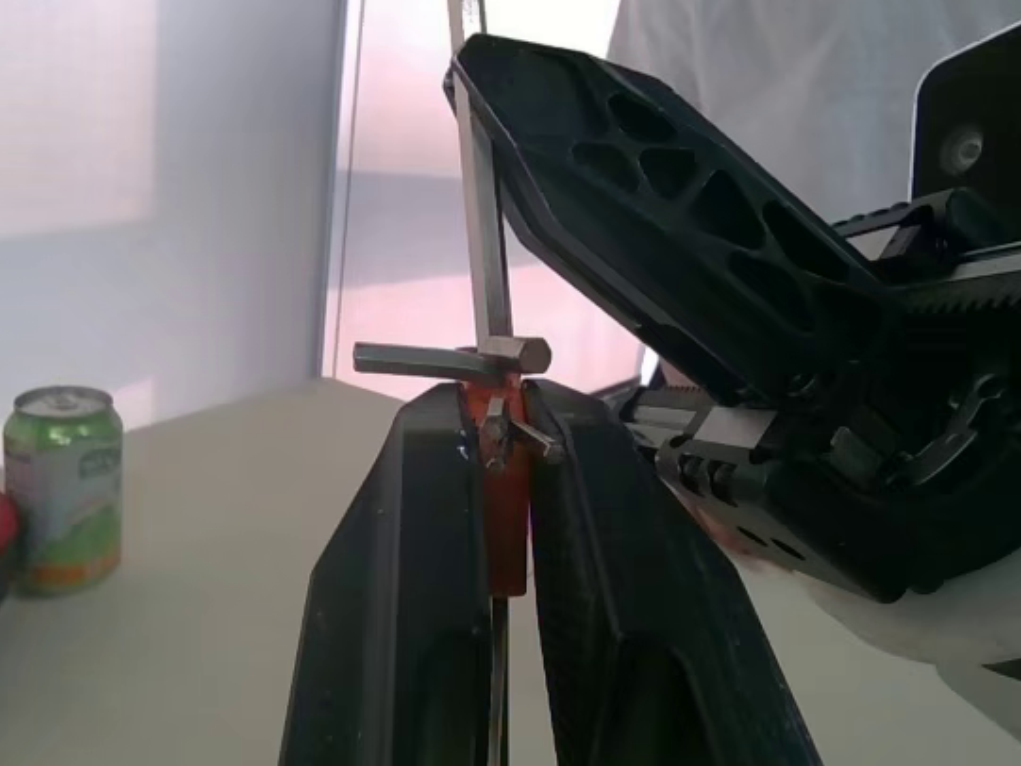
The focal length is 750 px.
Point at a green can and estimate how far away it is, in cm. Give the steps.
Pixel: (63, 485)
Edges: (62, 387), (62, 593)
Size in the image = 593 - 387 = 206 px
Real size ≈ 12.5 cm
Depth = focal length × real size / size in the image = 750 × 12.5 / 206 = 45.5 cm
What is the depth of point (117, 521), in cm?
47.1
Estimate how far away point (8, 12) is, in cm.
67.7
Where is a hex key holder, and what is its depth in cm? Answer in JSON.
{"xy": [497, 493], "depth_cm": 8.6}
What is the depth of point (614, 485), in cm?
7.0
